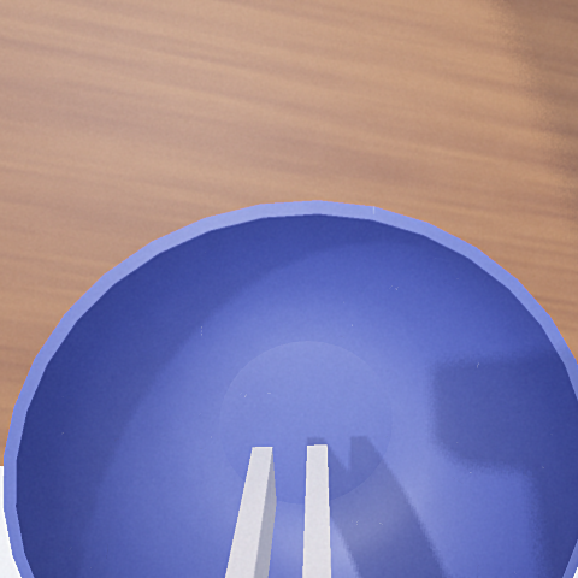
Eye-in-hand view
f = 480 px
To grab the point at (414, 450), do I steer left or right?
Right.
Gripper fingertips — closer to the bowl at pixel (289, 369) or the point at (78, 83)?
The bowl at pixel (289, 369).
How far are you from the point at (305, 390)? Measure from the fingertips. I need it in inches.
1.4 in.
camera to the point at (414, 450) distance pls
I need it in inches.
6.7 in.
